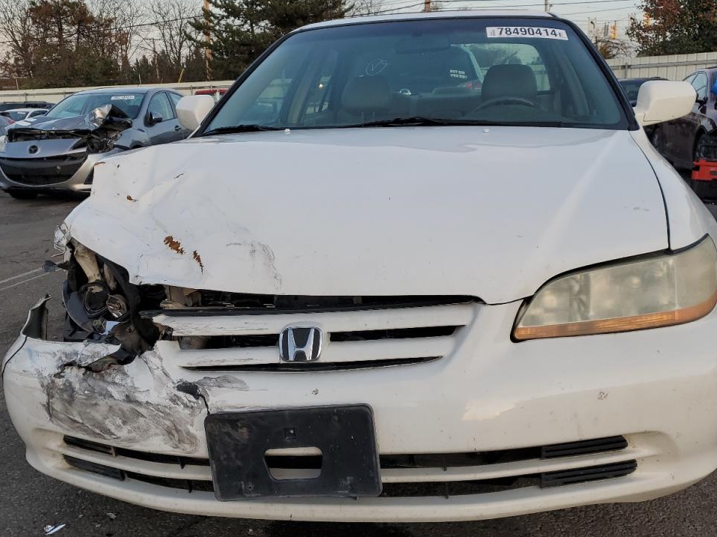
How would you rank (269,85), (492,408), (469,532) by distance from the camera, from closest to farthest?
(492,408)
(469,532)
(269,85)

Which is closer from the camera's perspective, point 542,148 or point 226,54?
point 542,148

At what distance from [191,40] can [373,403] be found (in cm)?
4474

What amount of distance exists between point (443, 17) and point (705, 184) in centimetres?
443

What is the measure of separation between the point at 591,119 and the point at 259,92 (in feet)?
4.53

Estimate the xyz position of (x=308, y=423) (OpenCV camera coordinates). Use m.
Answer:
(-0.11, 0.34, 1.68)

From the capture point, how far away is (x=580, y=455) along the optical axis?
1787 mm

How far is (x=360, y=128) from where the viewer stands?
281 cm

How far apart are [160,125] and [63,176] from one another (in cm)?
150

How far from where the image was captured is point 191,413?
176 cm

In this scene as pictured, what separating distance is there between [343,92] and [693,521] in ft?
6.60

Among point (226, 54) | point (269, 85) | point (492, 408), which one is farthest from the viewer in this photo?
point (226, 54)

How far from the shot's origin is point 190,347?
73.6 inches

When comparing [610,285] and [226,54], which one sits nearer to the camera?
[610,285]

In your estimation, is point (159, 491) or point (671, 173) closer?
point (159, 491)

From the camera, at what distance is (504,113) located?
2909 mm

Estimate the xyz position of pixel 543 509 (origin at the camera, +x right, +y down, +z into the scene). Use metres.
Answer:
(0.42, 0.55, 1.79)

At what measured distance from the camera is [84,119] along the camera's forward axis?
32.0 ft

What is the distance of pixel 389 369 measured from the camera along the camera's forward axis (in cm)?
173

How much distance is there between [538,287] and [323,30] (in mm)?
2227

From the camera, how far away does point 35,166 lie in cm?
966

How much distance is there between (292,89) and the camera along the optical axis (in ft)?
11.0

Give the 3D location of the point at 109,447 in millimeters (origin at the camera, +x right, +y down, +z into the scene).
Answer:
(-635, 455, 1937)
